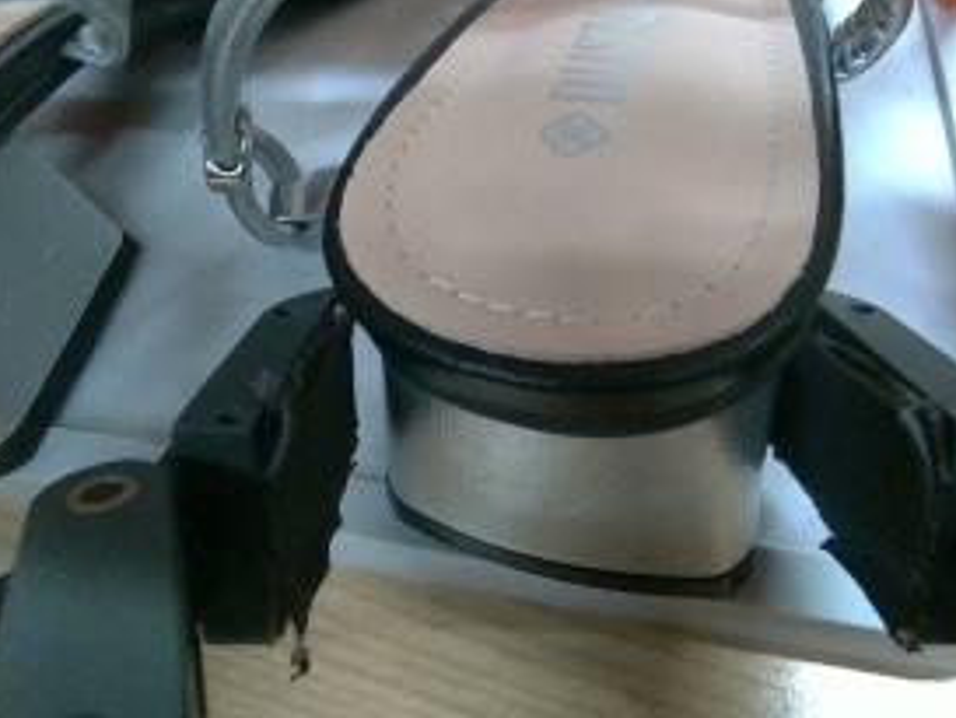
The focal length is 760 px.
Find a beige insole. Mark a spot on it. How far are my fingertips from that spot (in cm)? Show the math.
Where the fingertips would meet: pixel (559, 340), depth ~ 11.2 cm
Beige insole: pixel (579, 201), depth ~ 7.4 cm
Ahead = object depth - fingertip depth = 7.4 - 11.2 = -3.8 cm
Right of the fingertips ~ -0.1 cm
Down from the fingertips ~ -1.6 cm
Total distance = sqrt(ahead**2 + right**2 + down**2) = sqrt((-3.8)**2 + (-0.1)**2 + (-1.6)**2) = 4.1 cm
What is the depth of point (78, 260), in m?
0.133
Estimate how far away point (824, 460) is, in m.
0.077
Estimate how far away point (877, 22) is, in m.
0.101
